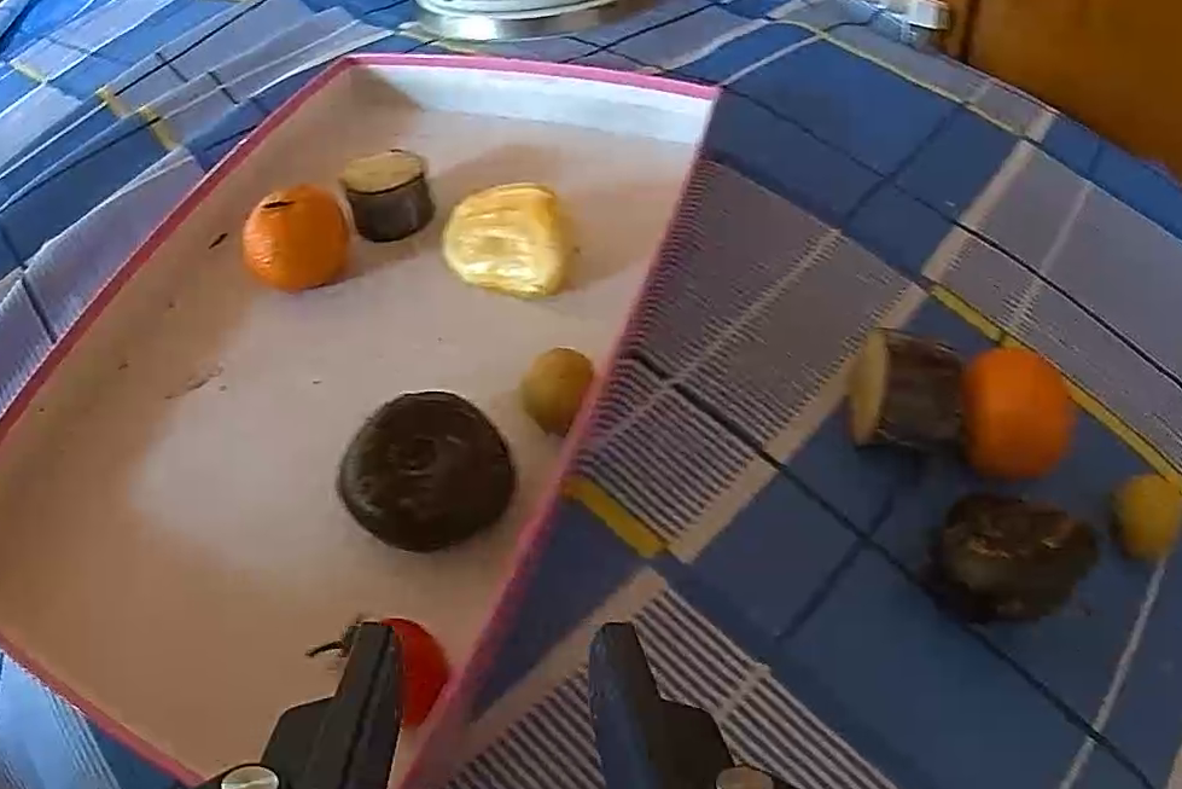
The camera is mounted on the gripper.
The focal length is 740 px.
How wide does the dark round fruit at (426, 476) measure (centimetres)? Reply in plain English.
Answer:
The real width of the dark round fruit at (426, 476) is roughly 4.3 cm.
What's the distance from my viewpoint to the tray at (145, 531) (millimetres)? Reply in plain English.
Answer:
Looking through the camera, the tray at (145, 531) is about 222 mm away.
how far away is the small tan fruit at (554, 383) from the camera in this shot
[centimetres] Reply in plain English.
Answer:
The estimated depth of the small tan fruit at (554, 383) from the camera is 21.0 cm.
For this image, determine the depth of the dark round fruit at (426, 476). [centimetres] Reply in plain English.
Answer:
Looking through the camera, the dark round fruit at (426, 476) is about 19.2 cm away.
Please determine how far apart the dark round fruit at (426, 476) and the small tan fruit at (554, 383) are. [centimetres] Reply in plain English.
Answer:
The Euclidean distance from the dark round fruit at (426, 476) to the small tan fruit at (554, 383) measures 4.7 cm.
